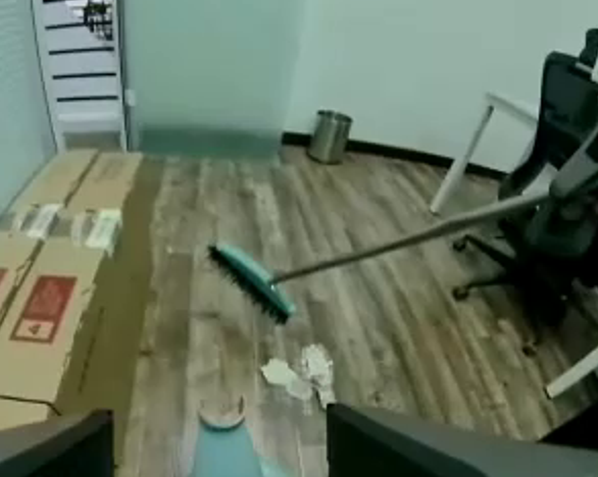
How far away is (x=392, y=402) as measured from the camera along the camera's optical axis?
85.9 centimetres

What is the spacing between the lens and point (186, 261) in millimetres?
1083

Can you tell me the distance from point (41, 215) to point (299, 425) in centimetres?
79.8

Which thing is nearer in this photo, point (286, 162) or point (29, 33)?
point (29, 33)

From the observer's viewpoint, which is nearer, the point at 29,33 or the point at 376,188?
the point at 29,33

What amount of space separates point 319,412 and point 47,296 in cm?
72.6

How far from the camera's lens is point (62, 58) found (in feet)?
4.98

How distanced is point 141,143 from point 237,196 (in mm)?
732

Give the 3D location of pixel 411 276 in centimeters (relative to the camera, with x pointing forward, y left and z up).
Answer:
(134.4, -49.0, -15.8)

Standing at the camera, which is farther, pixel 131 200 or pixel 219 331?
pixel 219 331

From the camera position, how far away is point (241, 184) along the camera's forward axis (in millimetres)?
1605

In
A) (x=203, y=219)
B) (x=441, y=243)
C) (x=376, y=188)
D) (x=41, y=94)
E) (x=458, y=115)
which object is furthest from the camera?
(x=458, y=115)

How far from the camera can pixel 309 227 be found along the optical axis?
1.44 meters

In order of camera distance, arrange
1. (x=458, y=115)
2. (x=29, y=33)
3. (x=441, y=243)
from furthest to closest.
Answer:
1. (x=458, y=115)
2. (x=441, y=243)
3. (x=29, y=33)

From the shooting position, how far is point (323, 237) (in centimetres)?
140.3

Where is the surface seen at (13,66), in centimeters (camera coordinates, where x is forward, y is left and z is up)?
(45.7, 61.5, 41.8)

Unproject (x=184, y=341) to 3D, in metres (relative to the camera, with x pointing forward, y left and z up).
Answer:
(0.831, 0.330, -0.308)

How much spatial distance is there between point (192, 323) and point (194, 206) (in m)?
0.65

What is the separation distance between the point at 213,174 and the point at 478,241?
4.697 feet

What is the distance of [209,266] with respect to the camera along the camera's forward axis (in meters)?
1.10

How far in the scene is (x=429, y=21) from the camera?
1.77 m

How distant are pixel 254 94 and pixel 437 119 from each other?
4.669 ft

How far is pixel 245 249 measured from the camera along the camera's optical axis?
1213 mm
